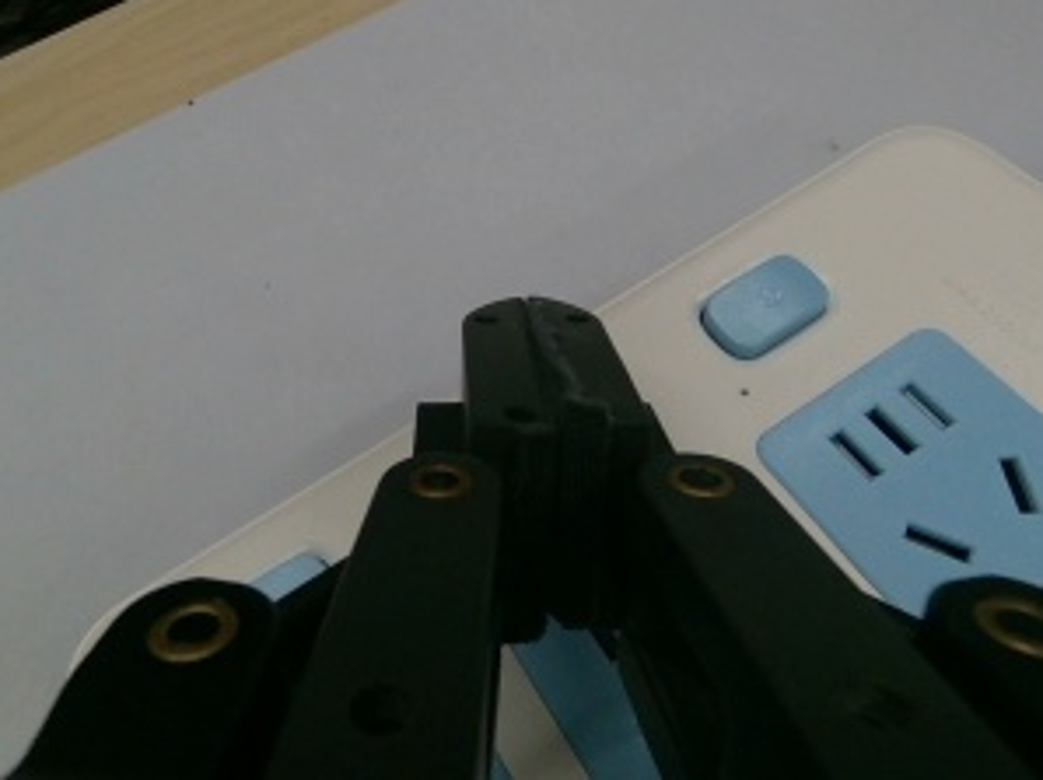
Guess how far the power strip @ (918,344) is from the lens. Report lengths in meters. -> 0.109 m
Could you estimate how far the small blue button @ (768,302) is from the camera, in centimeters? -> 11.5 cm
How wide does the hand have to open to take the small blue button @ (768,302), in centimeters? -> 1.2 cm
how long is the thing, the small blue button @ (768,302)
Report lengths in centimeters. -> 1.8 cm
